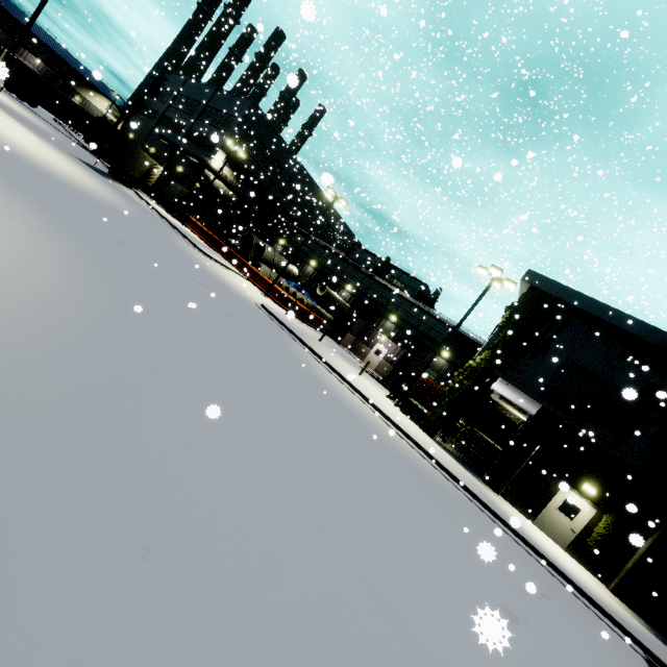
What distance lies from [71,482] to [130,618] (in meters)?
1.33

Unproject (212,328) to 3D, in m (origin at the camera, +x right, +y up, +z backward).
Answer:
(-3.76, 0.15, -10.32)

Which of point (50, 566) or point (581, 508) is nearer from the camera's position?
point (50, 566)

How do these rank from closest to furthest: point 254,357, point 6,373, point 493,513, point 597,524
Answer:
point 6,373 < point 254,357 < point 493,513 < point 597,524

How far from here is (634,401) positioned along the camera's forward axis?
15.8 m

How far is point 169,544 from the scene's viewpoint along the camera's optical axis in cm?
319

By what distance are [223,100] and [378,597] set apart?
155 ft

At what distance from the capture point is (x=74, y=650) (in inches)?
84.4

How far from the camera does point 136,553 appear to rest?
292 centimetres

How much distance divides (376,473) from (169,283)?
362 inches

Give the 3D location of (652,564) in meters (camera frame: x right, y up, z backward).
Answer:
(13.09, -9.46, -13.66)

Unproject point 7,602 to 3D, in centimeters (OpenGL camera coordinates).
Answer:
(-209, -173, -214)

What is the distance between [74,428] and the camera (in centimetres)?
365

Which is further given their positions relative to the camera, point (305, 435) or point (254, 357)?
point (254, 357)

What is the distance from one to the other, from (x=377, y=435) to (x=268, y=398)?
568 centimetres

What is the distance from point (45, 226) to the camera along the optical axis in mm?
8516

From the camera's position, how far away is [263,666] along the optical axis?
280cm

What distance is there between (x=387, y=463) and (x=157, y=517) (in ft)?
25.7

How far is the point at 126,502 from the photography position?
3279 mm

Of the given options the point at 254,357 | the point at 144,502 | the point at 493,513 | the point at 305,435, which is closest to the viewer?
the point at 144,502

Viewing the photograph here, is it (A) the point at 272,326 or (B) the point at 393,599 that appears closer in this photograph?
(B) the point at 393,599

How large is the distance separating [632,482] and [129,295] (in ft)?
68.6

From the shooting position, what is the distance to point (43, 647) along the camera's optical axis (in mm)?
2061
